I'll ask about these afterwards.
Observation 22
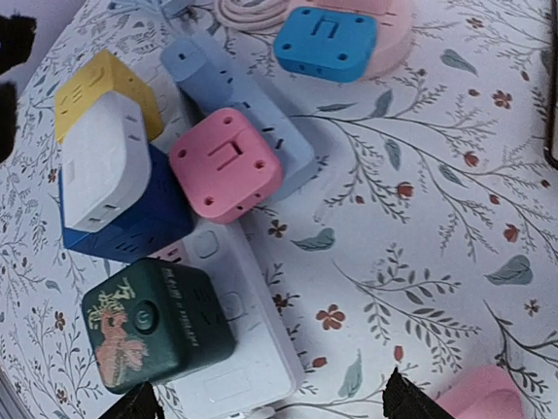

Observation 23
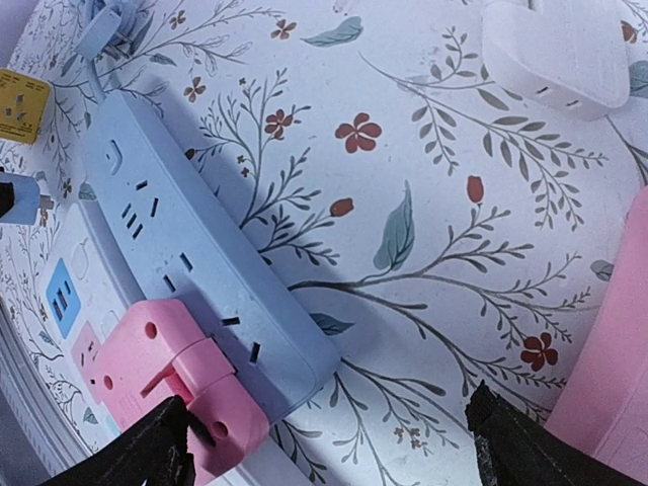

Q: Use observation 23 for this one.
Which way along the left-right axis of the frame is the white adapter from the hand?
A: right
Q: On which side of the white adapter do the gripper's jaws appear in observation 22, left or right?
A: right
